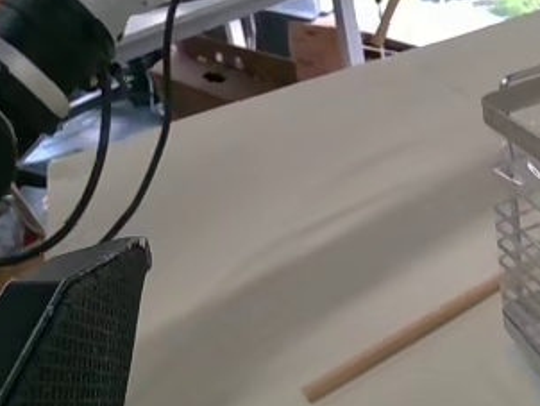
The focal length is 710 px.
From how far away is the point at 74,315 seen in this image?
0.248 ft

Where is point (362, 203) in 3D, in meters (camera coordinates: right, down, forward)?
(0.068, 0.000, 0.519)

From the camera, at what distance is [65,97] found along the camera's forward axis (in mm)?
365

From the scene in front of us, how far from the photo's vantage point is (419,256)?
450 millimetres

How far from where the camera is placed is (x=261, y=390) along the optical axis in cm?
37.6

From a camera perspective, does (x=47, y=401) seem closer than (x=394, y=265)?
Yes

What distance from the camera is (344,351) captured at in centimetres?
39.0

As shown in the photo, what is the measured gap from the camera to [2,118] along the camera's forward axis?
333 mm

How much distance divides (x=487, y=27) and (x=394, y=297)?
467 millimetres

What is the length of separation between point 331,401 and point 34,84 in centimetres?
21.8

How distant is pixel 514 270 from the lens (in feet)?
1.091

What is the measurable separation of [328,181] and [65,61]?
0.826 feet

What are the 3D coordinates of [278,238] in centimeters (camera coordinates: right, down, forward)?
(0.6, 2.5, 50.0)

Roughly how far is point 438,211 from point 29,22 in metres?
0.289

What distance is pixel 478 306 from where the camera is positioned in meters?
0.399

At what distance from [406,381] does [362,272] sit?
10.0 cm

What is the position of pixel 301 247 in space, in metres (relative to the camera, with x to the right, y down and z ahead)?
(0.022, 0.031, 0.484)

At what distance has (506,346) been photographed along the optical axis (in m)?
0.368

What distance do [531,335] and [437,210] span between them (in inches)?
6.56
